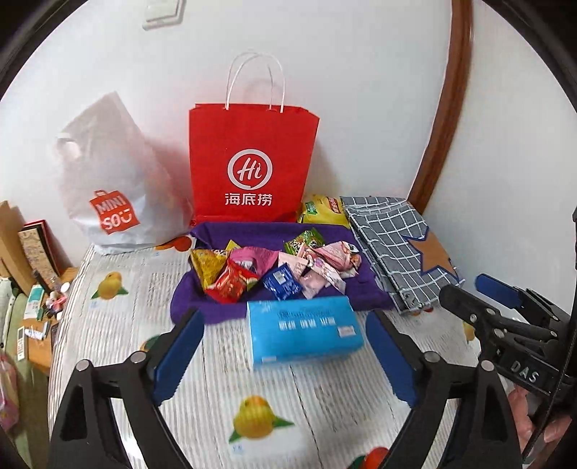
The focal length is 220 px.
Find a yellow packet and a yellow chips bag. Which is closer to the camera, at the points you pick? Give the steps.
Yellow packet: at (207, 267), depth ≈ 33.1 cm
Yellow chips bag: at (323, 211), depth ≈ 53.0 cm
Comparison: 33.1 < 53.0
Answer: yellow packet
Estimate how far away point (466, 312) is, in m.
0.108
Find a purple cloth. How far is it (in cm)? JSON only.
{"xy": [195, 299], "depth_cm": 31.3}
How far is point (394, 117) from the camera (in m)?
0.489
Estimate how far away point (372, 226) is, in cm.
53.7
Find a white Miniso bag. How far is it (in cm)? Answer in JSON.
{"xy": [108, 188], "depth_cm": 27.9}
